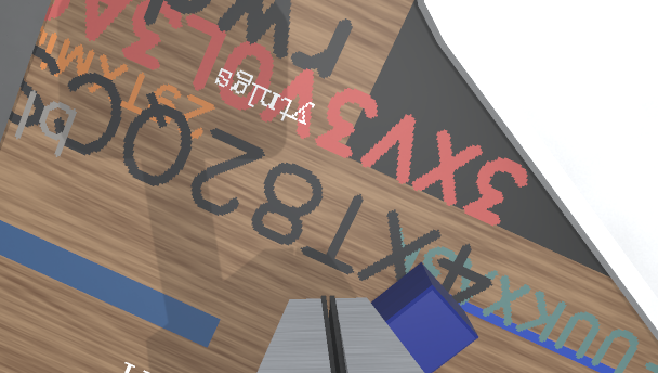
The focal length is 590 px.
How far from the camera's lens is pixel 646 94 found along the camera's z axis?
205 mm

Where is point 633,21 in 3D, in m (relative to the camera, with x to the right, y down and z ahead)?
(0.099, -0.054, 0.200)

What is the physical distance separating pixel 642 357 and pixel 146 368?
185mm

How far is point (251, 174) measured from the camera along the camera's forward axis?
0.697 ft

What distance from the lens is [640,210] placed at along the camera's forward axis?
8.41 inches

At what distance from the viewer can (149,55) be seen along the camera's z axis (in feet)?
0.667

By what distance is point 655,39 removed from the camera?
201 millimetres

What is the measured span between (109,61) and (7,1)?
0.836m

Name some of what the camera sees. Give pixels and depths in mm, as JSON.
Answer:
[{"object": "block", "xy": [425, 319], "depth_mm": 199}]

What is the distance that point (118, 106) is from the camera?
20.7 centimetres

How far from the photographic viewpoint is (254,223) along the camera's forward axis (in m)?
0.216

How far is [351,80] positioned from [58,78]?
0.340 ft

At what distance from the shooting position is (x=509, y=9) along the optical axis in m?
0.199

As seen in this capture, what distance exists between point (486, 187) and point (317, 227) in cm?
6.1

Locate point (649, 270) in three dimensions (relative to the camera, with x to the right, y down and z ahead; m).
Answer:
(0.112, 0.029, 0.218)
